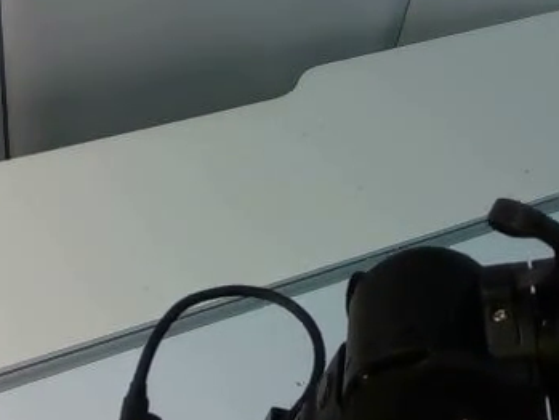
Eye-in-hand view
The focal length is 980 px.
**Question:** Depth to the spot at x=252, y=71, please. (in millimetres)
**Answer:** 916 mm

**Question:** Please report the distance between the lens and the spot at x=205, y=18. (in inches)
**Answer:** 33.4 in

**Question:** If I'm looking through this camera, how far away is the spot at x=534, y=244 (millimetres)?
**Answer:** 763 mm

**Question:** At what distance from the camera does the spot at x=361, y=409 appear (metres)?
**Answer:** 0.324 m

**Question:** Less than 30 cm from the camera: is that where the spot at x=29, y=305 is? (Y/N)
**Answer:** N

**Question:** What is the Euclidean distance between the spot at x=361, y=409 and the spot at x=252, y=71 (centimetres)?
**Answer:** 62.5 cm

